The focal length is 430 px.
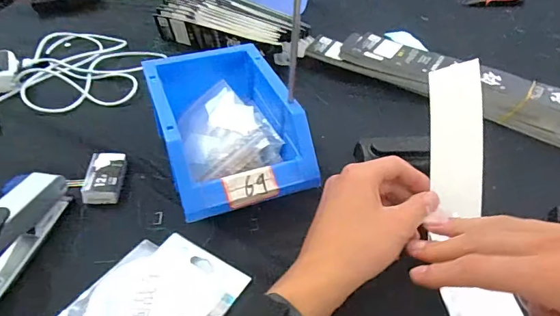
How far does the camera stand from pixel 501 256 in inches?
9.74

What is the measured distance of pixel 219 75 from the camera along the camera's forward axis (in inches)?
17.96

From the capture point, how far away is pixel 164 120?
36.9 cm

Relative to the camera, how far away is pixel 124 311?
0.30 meters

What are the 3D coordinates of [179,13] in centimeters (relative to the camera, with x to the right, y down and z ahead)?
(-14.3, -20.5, 61.1)

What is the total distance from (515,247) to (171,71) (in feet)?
1.12

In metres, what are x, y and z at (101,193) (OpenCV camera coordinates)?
(-0.163, 0.033, 0.392)

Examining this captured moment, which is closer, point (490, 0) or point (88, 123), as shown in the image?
point (88, 123)

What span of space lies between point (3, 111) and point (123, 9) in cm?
30.3

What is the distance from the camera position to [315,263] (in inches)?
11.27

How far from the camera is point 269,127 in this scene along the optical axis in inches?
17.03

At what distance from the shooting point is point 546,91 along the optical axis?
1.586 ft

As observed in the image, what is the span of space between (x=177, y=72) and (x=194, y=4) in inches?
9.46

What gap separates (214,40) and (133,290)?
1.254 feet

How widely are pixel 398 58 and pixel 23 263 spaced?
453 mm

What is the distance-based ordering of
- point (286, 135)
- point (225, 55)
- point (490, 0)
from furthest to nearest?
point (490, 0) → point (225, 55) → point (286, 135)

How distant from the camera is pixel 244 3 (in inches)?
25.61

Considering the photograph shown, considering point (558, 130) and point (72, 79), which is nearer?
point (558, 130)

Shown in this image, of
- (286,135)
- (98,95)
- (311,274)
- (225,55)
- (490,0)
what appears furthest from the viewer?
(490,0)

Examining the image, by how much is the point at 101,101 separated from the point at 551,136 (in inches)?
20.59

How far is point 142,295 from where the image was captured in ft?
1.01

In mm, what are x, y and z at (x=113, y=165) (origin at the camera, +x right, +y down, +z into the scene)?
(-161, 7, 416)

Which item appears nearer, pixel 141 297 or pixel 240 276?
pixel 141 297
